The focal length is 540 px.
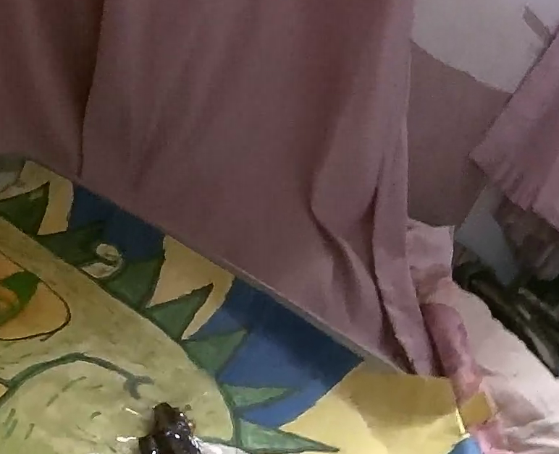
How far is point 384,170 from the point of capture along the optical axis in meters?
0.487

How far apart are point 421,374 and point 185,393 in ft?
0.735

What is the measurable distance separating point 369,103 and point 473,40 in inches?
10.98

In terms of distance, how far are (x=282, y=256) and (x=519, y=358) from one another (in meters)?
0.230

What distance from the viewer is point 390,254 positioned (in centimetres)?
49.6

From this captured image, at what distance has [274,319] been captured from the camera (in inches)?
13.58

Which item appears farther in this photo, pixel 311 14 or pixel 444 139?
pixel 444 139

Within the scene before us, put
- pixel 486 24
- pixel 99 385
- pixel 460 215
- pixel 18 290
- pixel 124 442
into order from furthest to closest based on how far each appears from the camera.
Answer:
pixel 460 215
pixel 486 24
pixel 18 290
pixel 99 385
pixel 124 442

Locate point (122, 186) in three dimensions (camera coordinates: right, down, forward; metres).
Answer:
(-0.138, -0.039, 0.469)

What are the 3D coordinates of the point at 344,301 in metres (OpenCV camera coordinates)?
(0.056, 0.062, 0.458)

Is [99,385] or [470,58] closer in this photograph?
[99,385]

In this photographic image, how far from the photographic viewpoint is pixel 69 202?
13.83 inches

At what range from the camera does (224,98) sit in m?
0.480

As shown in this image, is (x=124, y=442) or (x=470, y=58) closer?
(x=124, y=442)

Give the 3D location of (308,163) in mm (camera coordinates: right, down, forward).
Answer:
(27, -59, 494)

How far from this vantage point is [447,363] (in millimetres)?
408

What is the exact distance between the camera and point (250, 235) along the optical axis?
0.475 metres

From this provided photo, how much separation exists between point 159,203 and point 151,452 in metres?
0.301

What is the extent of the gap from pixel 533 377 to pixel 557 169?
1.138 feet

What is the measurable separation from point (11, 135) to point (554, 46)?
2.233 ft

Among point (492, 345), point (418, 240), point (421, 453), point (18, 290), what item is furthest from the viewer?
point (418, 240)

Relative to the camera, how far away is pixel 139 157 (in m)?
0.472

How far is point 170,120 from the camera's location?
47.1 cm
